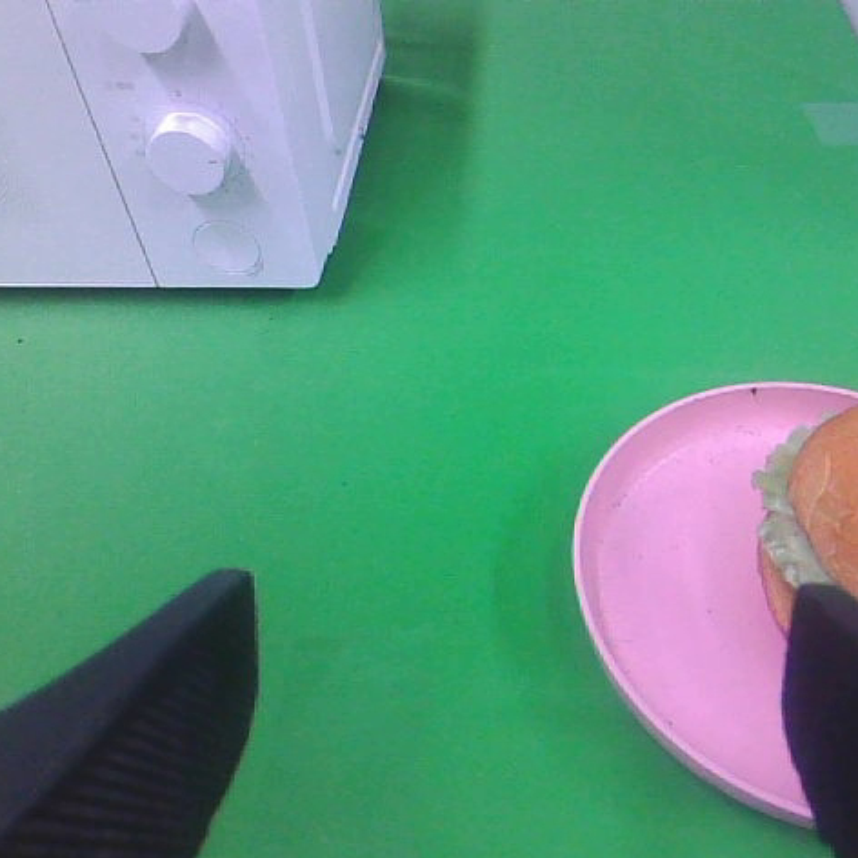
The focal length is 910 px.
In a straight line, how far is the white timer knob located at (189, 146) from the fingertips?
Straight-line range from the fingertips to the white timer knob located at (189, 146): 38.5 cm.
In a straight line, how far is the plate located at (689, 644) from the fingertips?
Straight-line range from the fingertips to the plate located at (689, 644): 28.2 cm.
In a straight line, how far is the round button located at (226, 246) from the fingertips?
Straight-line range from the fingertips to the round button located at (226, 246): 42.5 cm.
